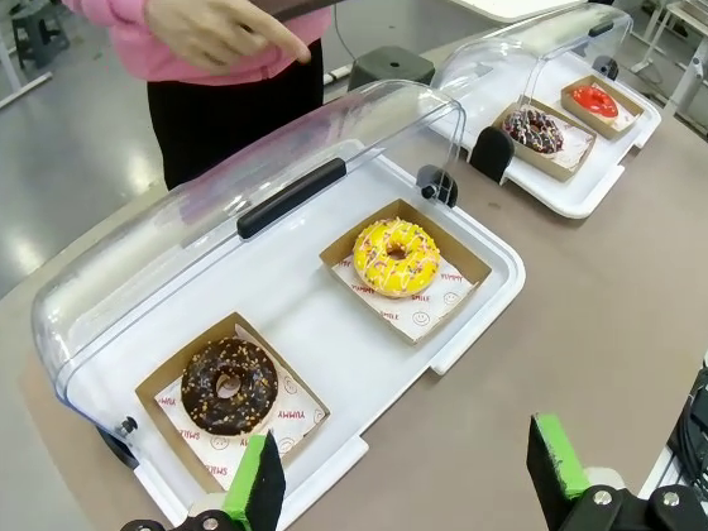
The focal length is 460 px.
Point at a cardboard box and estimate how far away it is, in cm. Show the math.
Position in the image: (463, 269)
Endpoints: (359, 222), (454, 311)
Apparent size = sqrt((454 - 359)^2 + (311 - 222)^2) = 130 px
Actual size ≈ 14.4 cm
Distance = focal length * actual size / apparent size = 460 * 14.4 / 130 = 51.0 cm
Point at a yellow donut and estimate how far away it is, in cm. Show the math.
Position in the image: (396, 257)
Endpoints: (366, 227), (426, 287)
Apparent size = sqrt((426 - 366)^2 + (287 - 227)^2) = 85 px
Actual size ≈ 9.2 cm
Distance = focal length * actual size / apparent size = 460 * 9.2 / 85 = 49.8 cm
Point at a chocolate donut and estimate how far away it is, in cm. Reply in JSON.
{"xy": [230, 364], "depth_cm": 39.9}
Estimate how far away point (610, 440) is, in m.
0.44
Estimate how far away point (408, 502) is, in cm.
39.3
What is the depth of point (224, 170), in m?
0.35
